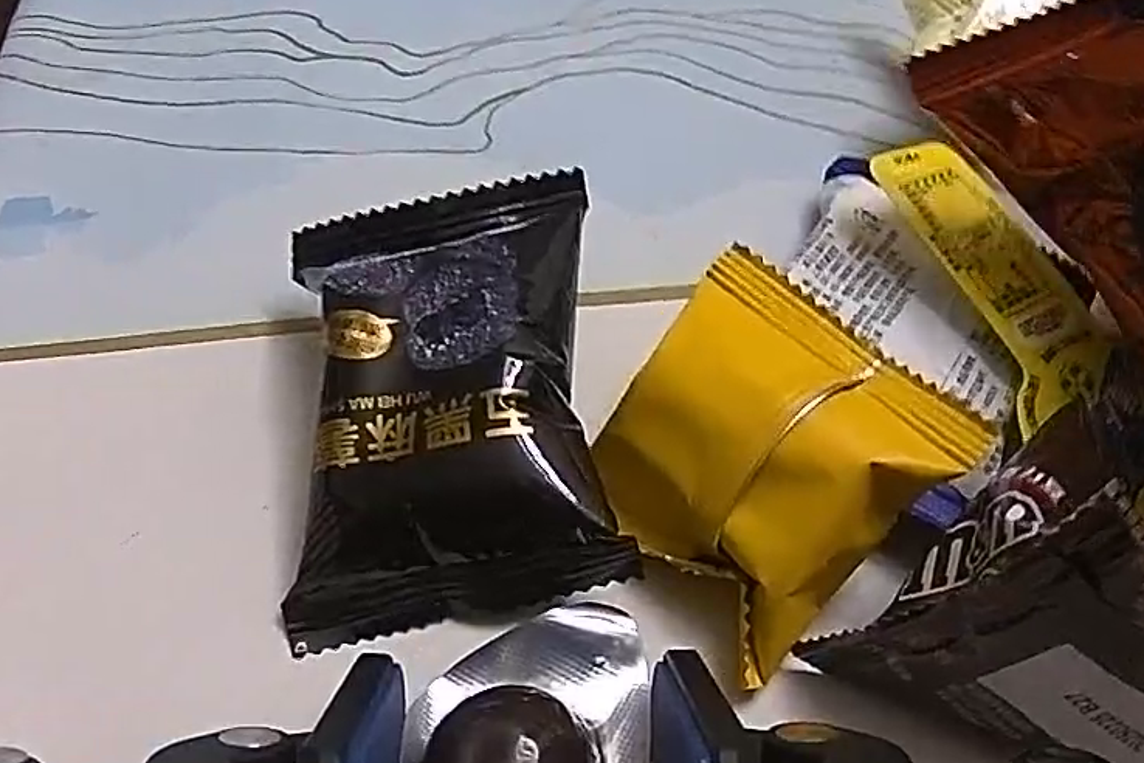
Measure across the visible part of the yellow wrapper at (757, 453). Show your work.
Real size ≈ 4.8 cm
Edges: (657, 556), (865, 344)
Size in the image = sqrt((865 - 657)^2 + (556 - 344)^2) = 297 px
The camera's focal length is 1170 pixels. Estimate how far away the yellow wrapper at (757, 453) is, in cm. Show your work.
Depth = focal length * real size / size in the image = 1170 * 4.8 / 297 = 18.9 cm
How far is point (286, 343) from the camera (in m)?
0.221
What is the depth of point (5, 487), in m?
0.197
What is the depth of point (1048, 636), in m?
0.146
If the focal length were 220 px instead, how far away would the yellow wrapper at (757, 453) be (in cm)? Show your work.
Depth = focal length * real size / size in the image = 220 * 4.8 / 297 = 3.6 cm
